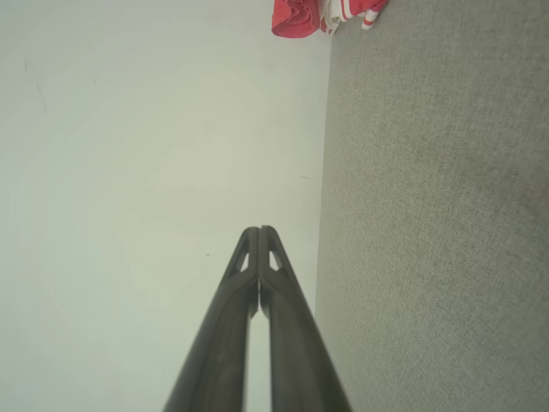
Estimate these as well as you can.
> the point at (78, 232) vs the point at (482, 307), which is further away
the point at (78, 232)
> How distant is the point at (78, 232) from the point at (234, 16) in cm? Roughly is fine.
roughly 52cm
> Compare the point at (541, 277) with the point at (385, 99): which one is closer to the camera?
the point at (541, 277)
